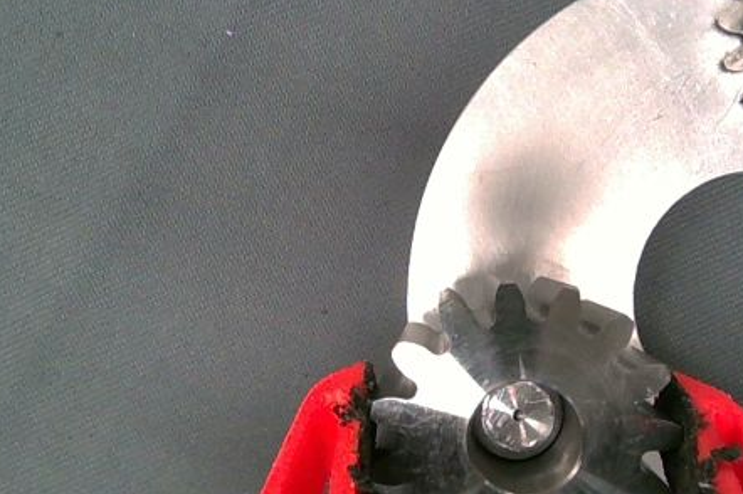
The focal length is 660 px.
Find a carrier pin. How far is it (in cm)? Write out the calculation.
Location: (513, 414)
Edges: (480, 402), (555, 439)
Size in the image = sqrt((555 - 480)^2 + (439 - 402)^2) = 84 px
Physical size ≈ 1.1 cm
Depth = focal length * physical size / size in the image = 660 * 1.1 / 84 = 8.6 cm
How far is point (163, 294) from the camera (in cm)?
12.6
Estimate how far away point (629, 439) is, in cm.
8.4
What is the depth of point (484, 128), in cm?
12.2
